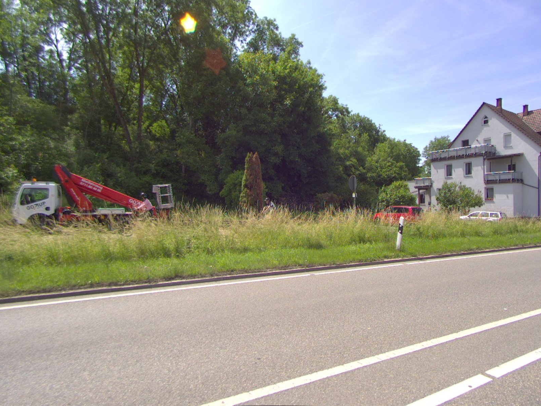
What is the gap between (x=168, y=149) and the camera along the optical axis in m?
36.7

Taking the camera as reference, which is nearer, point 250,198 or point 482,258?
point 482,258

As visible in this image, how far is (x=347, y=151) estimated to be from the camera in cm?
5937

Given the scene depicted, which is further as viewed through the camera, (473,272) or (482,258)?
(482,258)

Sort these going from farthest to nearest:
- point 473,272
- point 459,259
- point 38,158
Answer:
point 38,158
point 459,259
point 473,272

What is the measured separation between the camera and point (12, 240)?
755 centimetres

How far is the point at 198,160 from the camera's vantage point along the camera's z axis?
121 ft

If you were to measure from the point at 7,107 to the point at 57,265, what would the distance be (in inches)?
1499

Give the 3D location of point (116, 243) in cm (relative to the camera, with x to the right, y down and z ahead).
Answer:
(-354, 90, 773)

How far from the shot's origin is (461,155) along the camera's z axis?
4051 cm

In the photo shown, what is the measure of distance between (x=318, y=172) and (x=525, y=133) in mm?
23758

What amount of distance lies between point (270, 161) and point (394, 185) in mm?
11765

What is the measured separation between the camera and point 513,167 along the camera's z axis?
37369mm

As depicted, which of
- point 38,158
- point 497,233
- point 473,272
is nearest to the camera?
point 473,272

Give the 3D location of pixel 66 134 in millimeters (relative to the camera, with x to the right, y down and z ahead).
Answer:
(-19137, -6173, 31593)

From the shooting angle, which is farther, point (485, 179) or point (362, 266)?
point (485, 179)

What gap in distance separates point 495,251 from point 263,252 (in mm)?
7884

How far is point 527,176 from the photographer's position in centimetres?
3668

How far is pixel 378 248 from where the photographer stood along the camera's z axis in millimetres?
9460

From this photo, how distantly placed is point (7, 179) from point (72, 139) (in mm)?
17827

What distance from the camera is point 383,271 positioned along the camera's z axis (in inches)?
292

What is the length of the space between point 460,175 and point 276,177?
23.6 m

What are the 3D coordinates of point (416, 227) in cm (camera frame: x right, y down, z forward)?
(610, 97, 1378)
